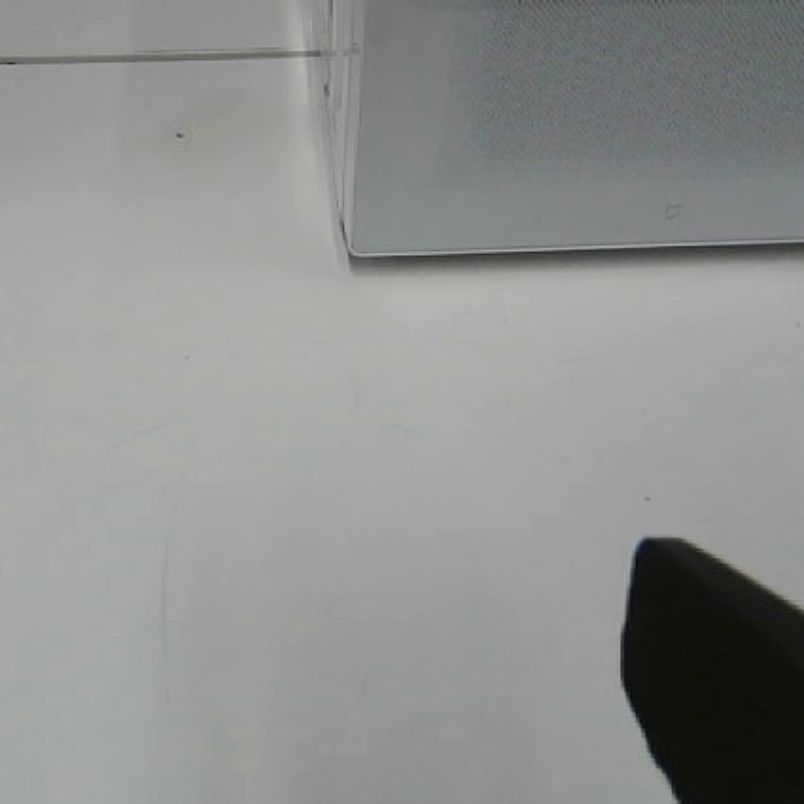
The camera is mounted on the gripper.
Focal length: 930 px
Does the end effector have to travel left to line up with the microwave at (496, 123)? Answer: nope
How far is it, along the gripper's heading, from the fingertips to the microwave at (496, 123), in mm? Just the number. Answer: 388
